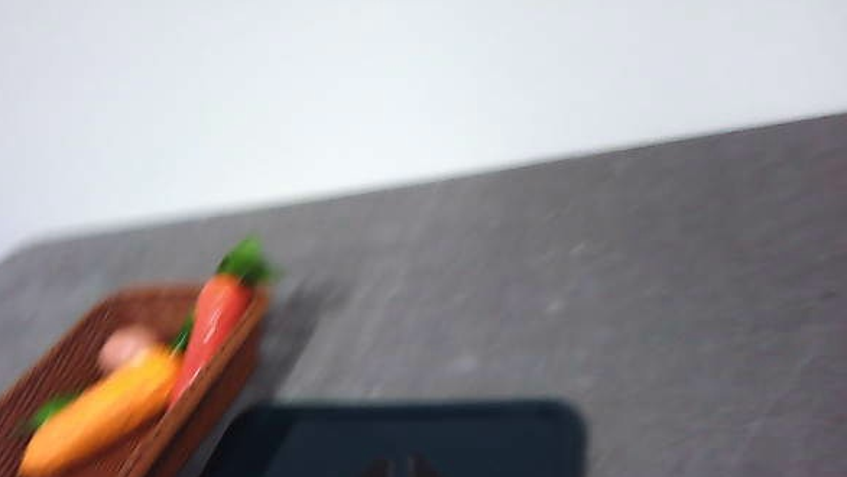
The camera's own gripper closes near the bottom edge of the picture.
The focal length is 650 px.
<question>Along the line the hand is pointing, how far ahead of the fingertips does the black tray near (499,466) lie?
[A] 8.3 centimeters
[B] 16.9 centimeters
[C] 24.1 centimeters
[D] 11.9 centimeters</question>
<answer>[C] 24.1 centimeters</answer>
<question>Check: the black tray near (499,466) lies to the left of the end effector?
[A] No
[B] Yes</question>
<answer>[A] No</answer>
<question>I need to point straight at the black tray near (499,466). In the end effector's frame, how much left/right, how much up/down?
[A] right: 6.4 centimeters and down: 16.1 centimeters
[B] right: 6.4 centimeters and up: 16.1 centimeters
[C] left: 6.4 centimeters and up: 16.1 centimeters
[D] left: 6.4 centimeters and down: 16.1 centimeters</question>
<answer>[A] right: 6.4 centimeters and down: 16.1 centimeters</answer>
